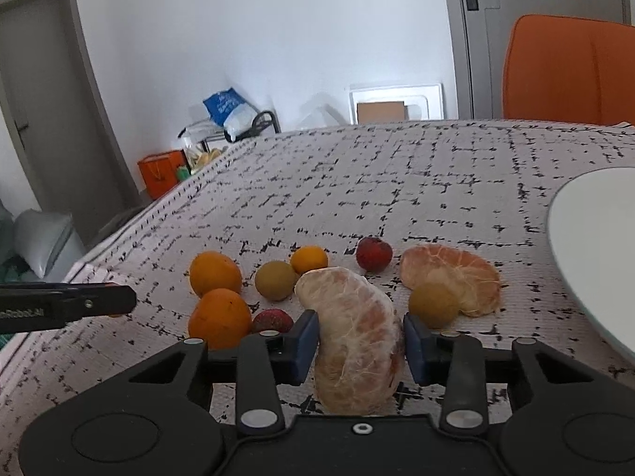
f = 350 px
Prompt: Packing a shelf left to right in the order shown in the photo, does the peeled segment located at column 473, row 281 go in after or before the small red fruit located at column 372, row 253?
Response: after

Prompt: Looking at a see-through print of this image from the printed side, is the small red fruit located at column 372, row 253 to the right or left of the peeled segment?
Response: left

